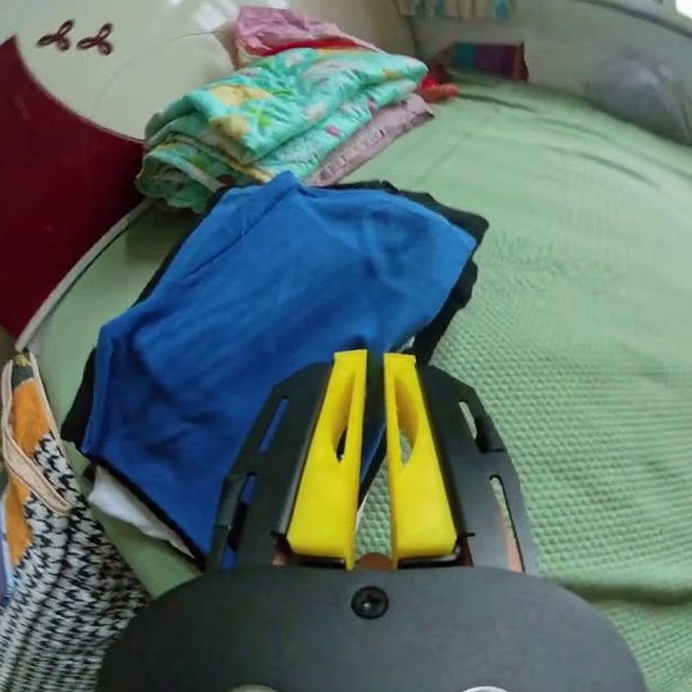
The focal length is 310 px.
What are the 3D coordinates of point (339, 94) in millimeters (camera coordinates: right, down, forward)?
(-22, -420, 425)

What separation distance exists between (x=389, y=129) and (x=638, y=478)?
686 mm

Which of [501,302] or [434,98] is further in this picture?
[434,98]

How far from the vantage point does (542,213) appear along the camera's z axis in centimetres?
34.0

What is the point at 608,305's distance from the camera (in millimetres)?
236

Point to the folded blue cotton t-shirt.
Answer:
(278, 315)

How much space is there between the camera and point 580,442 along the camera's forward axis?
0.594 ft

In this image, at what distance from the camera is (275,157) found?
1.325 feet

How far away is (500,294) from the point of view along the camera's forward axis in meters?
0.275

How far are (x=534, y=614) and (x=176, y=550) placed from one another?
0.944 feet

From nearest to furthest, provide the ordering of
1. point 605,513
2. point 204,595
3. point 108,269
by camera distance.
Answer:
1. point 204,595
2. point 605,513
3. point 108,269

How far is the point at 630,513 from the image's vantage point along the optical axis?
139 millimetres

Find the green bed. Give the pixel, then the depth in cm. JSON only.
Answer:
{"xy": [645, 348], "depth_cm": 20.0}

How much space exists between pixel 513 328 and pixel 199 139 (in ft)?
1.645

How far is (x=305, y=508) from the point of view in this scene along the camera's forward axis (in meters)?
0.066

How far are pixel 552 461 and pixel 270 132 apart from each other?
499 mm

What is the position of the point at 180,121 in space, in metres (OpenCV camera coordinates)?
(-0.271, -0.355, 0.388)

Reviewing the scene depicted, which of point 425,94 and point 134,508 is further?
point 425,94

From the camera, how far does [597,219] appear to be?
0.313 m
